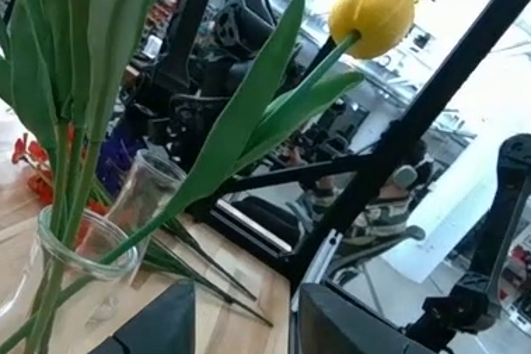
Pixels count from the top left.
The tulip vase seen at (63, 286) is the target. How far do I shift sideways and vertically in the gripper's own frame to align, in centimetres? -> left 7.2 and down 3.3
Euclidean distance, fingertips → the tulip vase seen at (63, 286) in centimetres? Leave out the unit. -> 10.8
